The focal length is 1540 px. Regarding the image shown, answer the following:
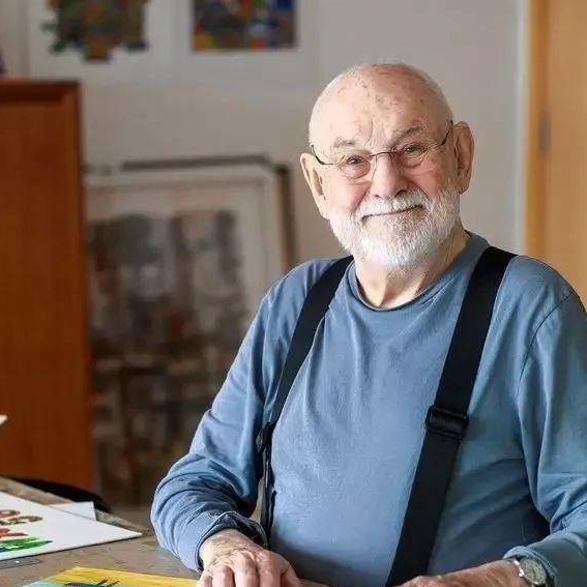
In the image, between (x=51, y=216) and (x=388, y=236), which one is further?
(x=51, y=216)

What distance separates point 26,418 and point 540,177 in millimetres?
2018

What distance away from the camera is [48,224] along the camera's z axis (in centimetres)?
419

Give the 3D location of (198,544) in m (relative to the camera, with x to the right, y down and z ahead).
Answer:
(-0.11, 0.28, 1.74)

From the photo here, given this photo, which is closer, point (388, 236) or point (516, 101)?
point (388, 236)

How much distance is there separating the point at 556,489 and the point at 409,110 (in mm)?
499

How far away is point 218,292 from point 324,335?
3.00m

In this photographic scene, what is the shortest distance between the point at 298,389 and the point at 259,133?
124 inches

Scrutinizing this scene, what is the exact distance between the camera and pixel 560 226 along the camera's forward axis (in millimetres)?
5131

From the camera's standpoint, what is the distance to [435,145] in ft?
6.32

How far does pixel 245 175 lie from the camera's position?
4.97 meters

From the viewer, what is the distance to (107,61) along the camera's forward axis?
482cm

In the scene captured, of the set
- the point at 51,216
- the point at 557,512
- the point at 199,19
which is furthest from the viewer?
the point at 199,19

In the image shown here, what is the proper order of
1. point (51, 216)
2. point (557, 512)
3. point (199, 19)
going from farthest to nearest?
point (199, 19) > point (51, 216) > point (557, 512)

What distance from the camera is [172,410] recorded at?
494 cm

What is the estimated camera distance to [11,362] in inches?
165

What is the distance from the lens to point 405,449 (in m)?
1.82

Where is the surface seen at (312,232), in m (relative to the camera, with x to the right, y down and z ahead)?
(0.06, -0.20, 5.14)

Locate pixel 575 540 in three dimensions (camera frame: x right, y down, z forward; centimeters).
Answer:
(30, 26, 163)

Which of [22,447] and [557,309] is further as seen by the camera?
[22,447]

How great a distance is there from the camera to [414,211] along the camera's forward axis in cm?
191

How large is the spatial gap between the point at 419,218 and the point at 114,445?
10.1 ft

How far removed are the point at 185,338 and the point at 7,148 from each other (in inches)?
41.1
